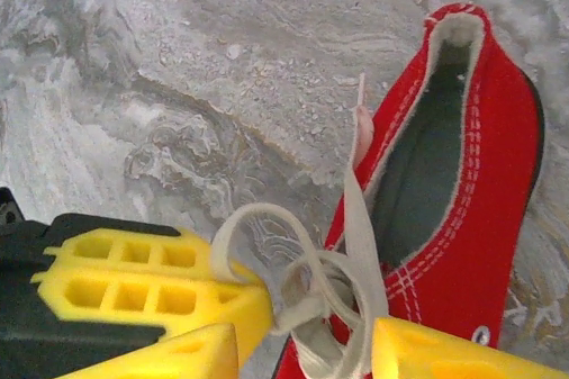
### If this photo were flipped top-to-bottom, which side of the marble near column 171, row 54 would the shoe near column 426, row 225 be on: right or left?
right

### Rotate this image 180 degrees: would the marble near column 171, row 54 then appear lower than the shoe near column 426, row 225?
yes

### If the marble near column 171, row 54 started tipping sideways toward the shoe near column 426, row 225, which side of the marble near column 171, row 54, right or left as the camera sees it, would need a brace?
right

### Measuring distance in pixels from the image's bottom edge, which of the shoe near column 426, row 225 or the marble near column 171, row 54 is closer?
the shoe

